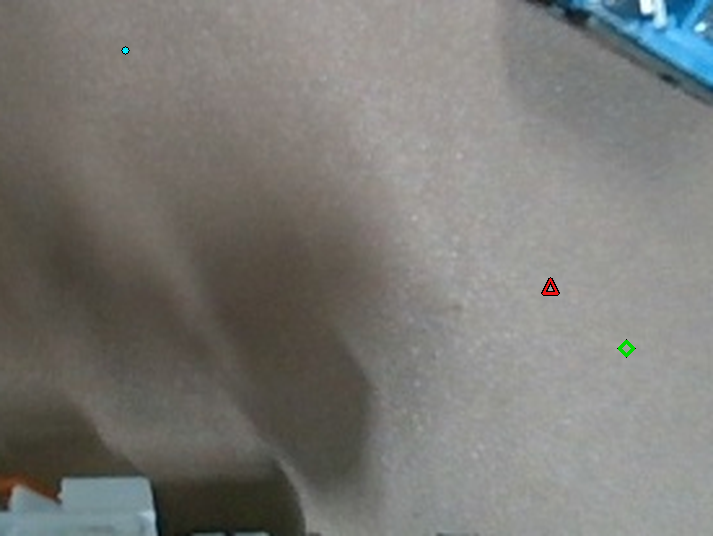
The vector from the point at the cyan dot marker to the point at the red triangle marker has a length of 75 mm.
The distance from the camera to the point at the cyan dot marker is 133 mm.
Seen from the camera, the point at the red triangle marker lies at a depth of 163 mm.
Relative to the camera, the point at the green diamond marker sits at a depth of 171 mm.
